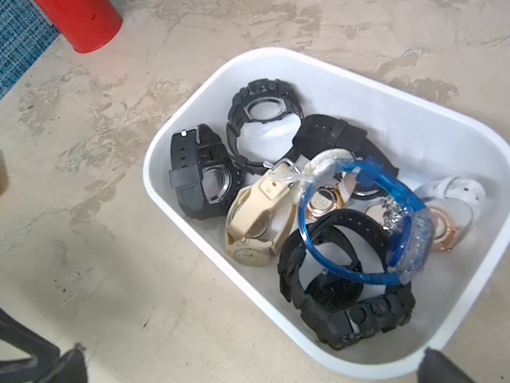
**Question:** In a per-half count of items, which half's total, left or right, does the white storage box @ [434, 142] not add to?
**Answer:** left

**Question:** Does a rightward nudge carry the white storage box @ [434, 142] toward the centre or away from the centre of the image?
**Answer:** away from the centre

